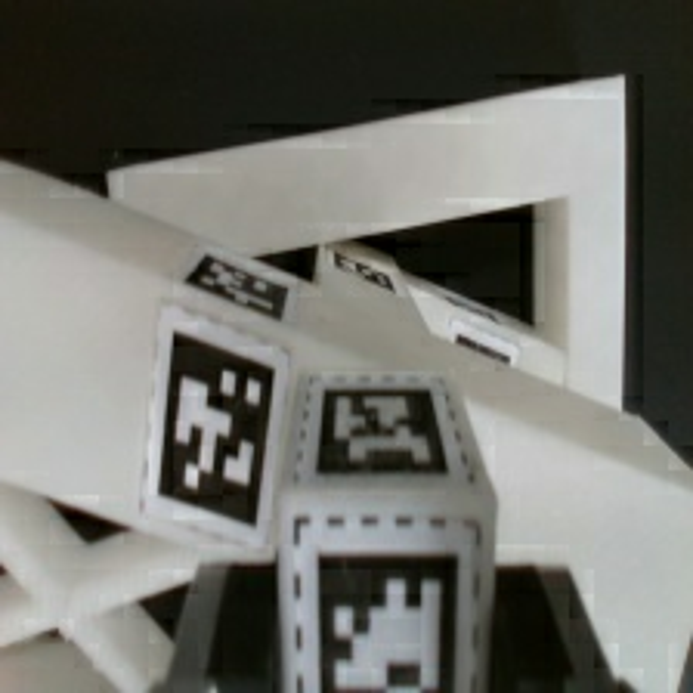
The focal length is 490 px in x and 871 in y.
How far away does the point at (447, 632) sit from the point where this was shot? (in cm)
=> 6.7cm
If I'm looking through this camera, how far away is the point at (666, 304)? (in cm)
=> 20.1cm
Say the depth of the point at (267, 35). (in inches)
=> 7.1in
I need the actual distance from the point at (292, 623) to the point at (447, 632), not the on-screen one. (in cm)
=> 2.1cm
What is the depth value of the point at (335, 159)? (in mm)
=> 158mm
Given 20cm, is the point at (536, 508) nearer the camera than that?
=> yes
